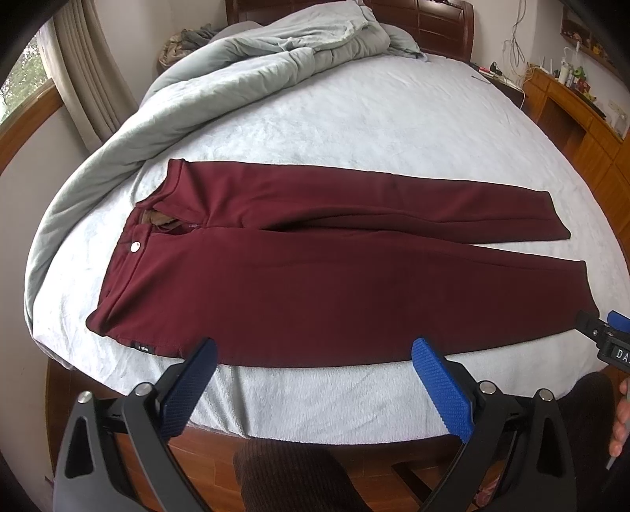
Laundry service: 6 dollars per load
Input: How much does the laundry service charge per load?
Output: 6 dollars
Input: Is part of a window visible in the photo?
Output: Yes, it is.
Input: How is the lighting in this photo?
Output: The scene is brightly lit, and the things in it are easy to see.
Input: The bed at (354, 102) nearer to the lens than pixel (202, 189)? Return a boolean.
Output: false
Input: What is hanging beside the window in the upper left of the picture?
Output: It is a beige curtain.
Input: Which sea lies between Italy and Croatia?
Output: The Adriatic Sea lies between Italy and Croatia.
